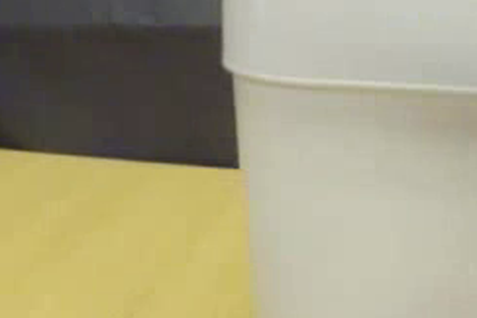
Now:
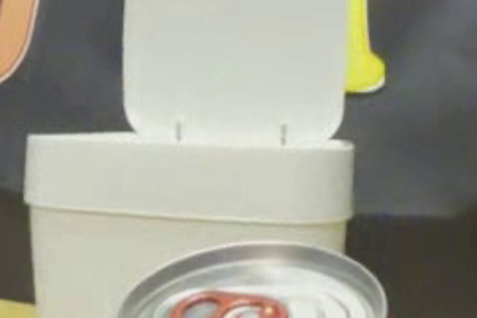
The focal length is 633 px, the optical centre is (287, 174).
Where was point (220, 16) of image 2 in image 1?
out of view
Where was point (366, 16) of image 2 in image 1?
out of view
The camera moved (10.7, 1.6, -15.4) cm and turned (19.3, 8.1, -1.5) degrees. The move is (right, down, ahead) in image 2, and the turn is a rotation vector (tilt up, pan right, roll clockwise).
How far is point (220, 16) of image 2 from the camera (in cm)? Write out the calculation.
In image 1: out of view, so can't triangulate
Estimated depth ~ 50.5 cm
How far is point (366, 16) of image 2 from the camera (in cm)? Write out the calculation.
In image 1: out of view, so can't triangulate
Estimated depth ~ 78.2 cm
